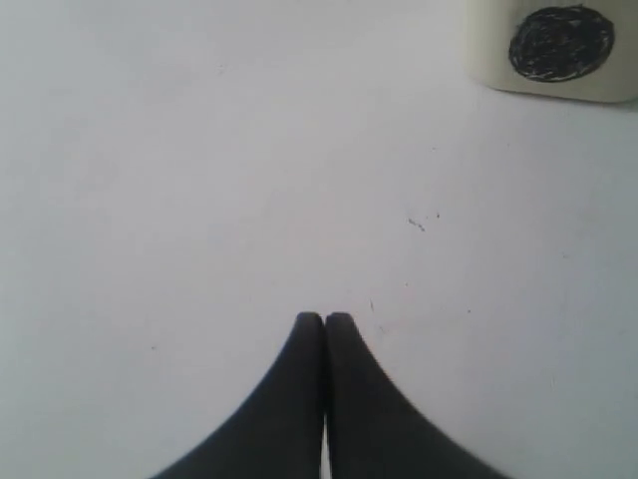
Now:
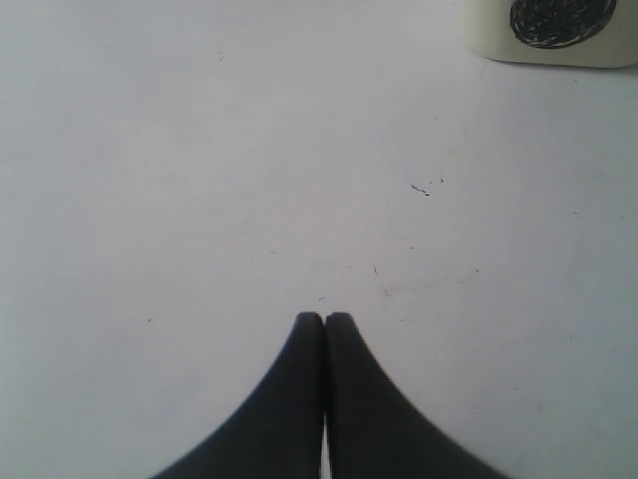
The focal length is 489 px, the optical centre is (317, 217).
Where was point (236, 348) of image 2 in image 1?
[239, 381]
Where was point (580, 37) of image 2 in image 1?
[577, 73]
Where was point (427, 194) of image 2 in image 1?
[423, 228]
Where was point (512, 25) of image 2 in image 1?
[511, 59]
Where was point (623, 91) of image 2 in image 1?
[616, 127]
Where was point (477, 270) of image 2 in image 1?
[467, 310]
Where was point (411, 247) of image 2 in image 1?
[406, 284]
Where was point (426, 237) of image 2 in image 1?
[420, 273]
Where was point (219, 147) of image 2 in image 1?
[224, 170]
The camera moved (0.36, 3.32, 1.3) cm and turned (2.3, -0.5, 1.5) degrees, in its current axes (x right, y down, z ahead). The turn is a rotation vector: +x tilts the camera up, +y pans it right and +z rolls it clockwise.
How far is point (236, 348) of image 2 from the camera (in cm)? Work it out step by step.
Same point in image 1: (239, 381)
Lens distortion: small
Without the rotation = (239, 381) rotated by (-2.3, 0.5, -1.5) degrees = (247, 405)
Disparity in y = 405 − 348 = 57 px
Pixels from centre = 405 − 217 = 188 px
Depth = (focal length × move down − pixels from centre × move ahead) / disparity = (489 × 3.32 − 188 × 1.3) / 57 = (1623.48 − 244.4) / 57 = 1379.08 / 57 = 24.2 cm
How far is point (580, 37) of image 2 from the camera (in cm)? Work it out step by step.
Same point in image 1: (577, 73)
Lens distortion: small
Without the rotation = (577, 73) rotated by (-2.3, 0.5, -1.5) degrees = (576, 87)
Disparity in y = 87 − 37 = 50 px
Pixels from centre = 87 − 217 = -130 px
Depth = (focal length × move down − pixels from centre × move ahead) / disparity = (489 × 3.32 − (-130) × 1.3) / 50 = (1623.48 − (-169)) / 50 = 1792.48 / 50 = 35.8 cm
